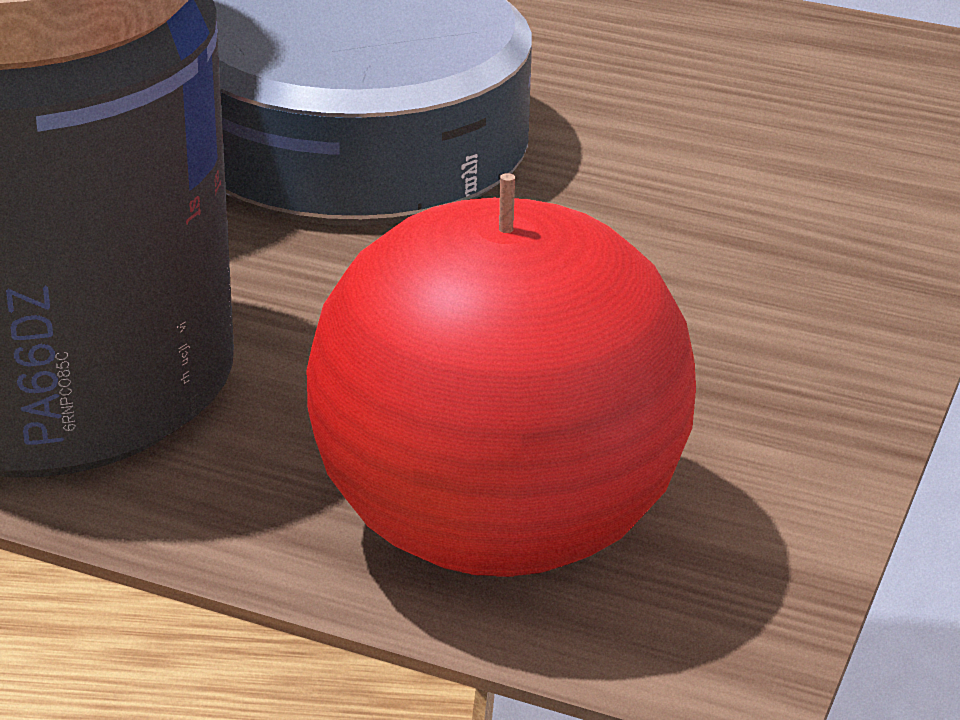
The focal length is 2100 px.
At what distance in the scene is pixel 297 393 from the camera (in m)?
0.43

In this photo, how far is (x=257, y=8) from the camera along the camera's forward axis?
0.51m

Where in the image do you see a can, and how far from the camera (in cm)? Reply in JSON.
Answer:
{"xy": [370, 104], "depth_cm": 46.9}

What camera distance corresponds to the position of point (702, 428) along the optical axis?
422mm

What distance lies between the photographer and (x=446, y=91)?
47.4cm

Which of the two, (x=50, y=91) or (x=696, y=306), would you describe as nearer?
(x=50, y=91)

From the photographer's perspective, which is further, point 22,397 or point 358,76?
point 358,76

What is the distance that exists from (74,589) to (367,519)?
57 mm

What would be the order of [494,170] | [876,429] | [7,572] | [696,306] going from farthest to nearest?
1. [494,170]
2. [696,306]
3. [876,429]
4. [7,572]

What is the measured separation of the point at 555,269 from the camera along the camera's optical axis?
0.35 m

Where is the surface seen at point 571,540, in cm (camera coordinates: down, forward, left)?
(3.1, 35.7, -1.6)

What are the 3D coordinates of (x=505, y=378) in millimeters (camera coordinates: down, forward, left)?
(3, 342, -4)

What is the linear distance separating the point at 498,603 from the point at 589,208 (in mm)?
148

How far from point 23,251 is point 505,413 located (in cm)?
9.4

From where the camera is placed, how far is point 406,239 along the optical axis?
0.36 m

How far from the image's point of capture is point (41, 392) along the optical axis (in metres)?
0.39

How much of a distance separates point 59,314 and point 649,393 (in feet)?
0.36

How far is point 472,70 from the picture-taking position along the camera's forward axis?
1.574 feet
